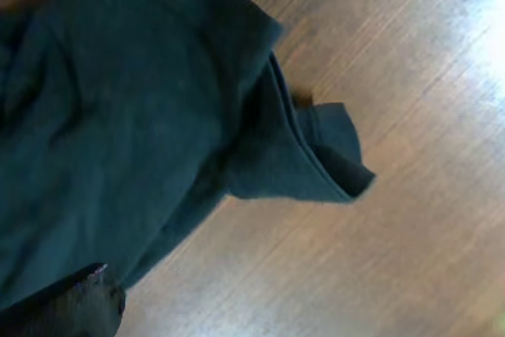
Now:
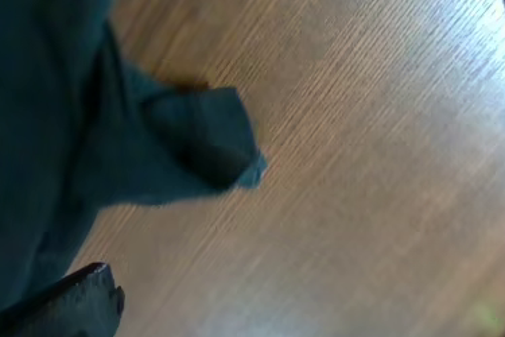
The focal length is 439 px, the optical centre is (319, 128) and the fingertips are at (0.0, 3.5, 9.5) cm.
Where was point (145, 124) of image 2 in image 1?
[304, 138]
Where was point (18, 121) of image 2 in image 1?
[181, 122]
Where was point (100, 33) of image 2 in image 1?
[267, 56]
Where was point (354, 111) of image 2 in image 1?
[432, 132]
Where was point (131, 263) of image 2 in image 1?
[218, 247]
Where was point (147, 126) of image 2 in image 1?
[304, 138]
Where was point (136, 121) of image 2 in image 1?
[300, 135]
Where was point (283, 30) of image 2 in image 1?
[384, 56]
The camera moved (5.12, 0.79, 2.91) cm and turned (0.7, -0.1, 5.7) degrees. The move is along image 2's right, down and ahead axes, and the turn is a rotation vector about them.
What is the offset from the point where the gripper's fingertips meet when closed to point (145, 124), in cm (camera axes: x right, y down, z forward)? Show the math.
Match in image 1: (304, 138)
Lens distortion: small
Without the rotation = (304, 138) rotated by (-0.7, 0.1, -5.7) degrees = (306, 145)
Parallax in x = 306 - 145 = 161 px
Pixels from centre = 306 - 319 = -13 px
Depth = (focal length * move right - pixels from centre * move ahead) / parallax = (439 * 5.12 - (-13) * 2.91) / 161 = (2247.68 - (-37.83)) / 161 = 2285.51 / 161 = 14.2 cm
Right of the camera = (x - centre x) * depth / focal length = (145 - 319) * 14.2 / 439 = -5.6 cm
Down from the camera = (y - centre y) * depth / focal length = (124 - 128) * 14.2 / 439 = -0.1 cm
Offset = (right, down, depth) - fingertips = (-5.6, -0.1, 14.2) - (0.0, 3.5, 9.5) = (-5.6, -3.6, 4.7) cm
Between the fingers? no
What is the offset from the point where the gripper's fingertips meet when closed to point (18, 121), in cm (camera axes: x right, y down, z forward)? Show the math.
Match in image 1: (181, 122)
Lens distortion: small
Without the rotation = (181, 122) rotated by (-0.7, 0.1, -5.7) degrees = (182, 141)
Parallax in x = 182 - 18 = 164 px
Pixels from centre = 182 - 319 = -137 px
Depth = (focal length * move right - pixels from centre * move ahead) / parallax = (439 * 5.12 - (-137) * 2.91) / 164 = (2247.68 - (-398.67)) / 164 = 2646.35 / 164 = 16.1 cm
Right of the camera ~ -11.2 cm
Down from the camera ~ -0.2 cm
Offset = (right, down, depth) - fingertips = (-11.2, -0.2, 16.1) - (0.0, 3.5, 9.5) = (-11.2, -3.7, 6.6) cm
Between the fingers? no
